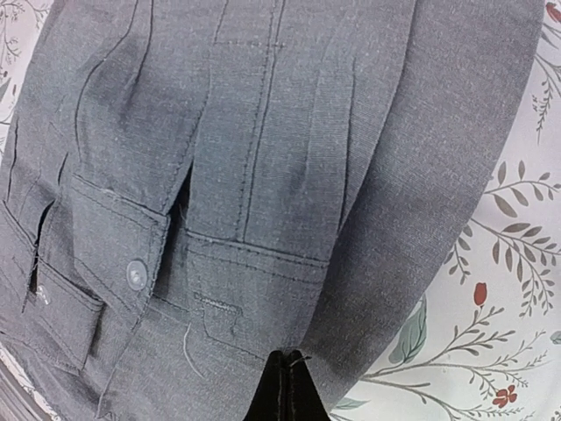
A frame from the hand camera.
Someone wants to drag the button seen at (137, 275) to the grey cloth seen at (240, 180). Do they drag it right or left in the picture? Answer: Right.
Moving 1 cm along the pointing direction, do the gripper's fingertips undershoot the button? Answer: Yes.
Would moving the gripper ahead by 1 cm leave its fingertips short of the grey cloth seen at (240, 180)? Answer: Yes.
